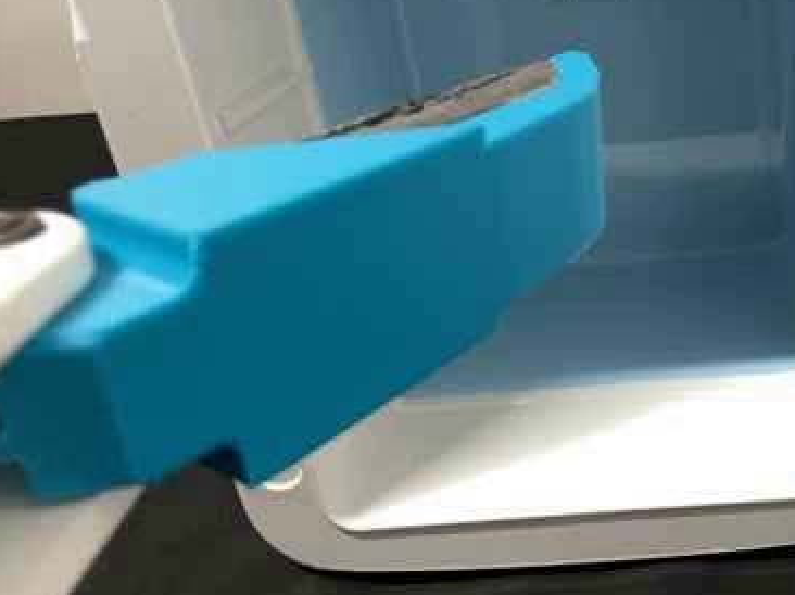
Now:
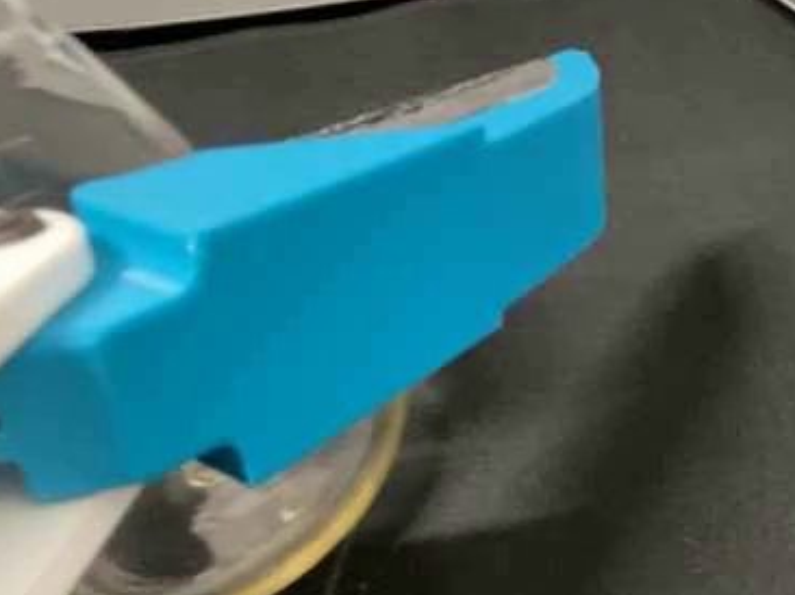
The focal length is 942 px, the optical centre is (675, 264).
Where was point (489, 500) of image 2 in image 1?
out of view
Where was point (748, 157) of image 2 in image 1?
out of view
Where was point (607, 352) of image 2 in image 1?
out of view
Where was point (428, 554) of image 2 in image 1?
out of view
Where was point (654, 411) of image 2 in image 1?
out of view
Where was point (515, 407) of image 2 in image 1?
out of view
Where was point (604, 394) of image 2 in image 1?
out of view
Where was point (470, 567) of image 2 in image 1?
out of view
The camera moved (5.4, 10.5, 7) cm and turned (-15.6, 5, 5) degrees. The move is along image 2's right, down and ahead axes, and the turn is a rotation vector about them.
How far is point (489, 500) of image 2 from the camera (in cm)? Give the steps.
Same point in image 1: out of view, so can't triangulate
Estimated depth ~ 18.4 cm
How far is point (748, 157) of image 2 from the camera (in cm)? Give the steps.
Same point in image 1: out of view, so can't triangulate
Estimated depth ~ 24.9 cm
